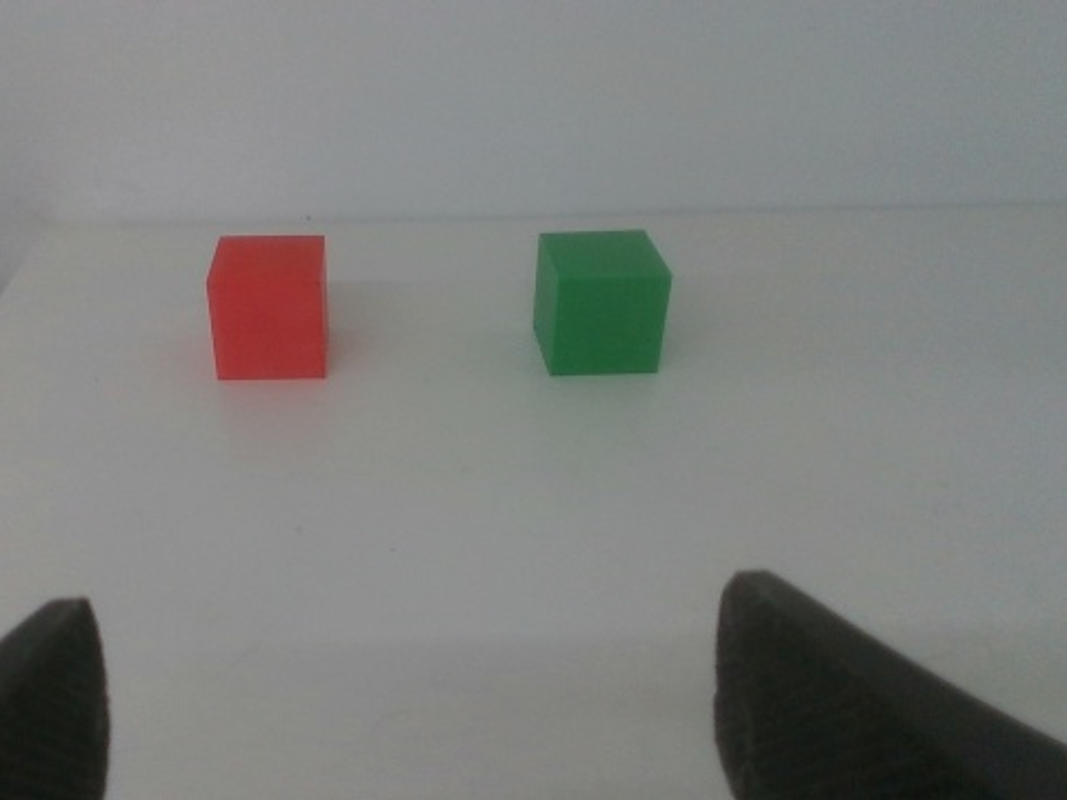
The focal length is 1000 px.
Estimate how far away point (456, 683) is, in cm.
31.3
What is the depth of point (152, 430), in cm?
44.0
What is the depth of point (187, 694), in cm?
31.2
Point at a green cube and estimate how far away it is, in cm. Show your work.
Pixel: (601, 270)
Opposite edges: (602, 232), (602, 372)
Apparent span = 372 - 232 = 140 px
Physical span ≈ 6.9 cm
Depth = focal length * physical span / apparent span = 1000 * 6.9 / 140 = 49.3 cm
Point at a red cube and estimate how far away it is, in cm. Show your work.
Pixel: (270, 267)
Opposite edges: (266, 236), (266, 378)
Apparent span = 378 - 236 = 142 px
Physical span ≈ 6.9 cm
Depth = focal length * physical span / apparent span = 1000 * 6.9 / 142 = 48.6 cm
